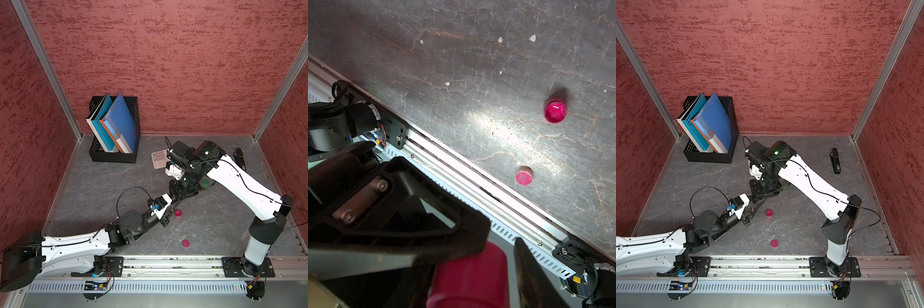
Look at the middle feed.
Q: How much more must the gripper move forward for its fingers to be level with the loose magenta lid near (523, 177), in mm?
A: 217
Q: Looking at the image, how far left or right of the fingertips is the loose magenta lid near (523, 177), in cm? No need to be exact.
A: right: 9
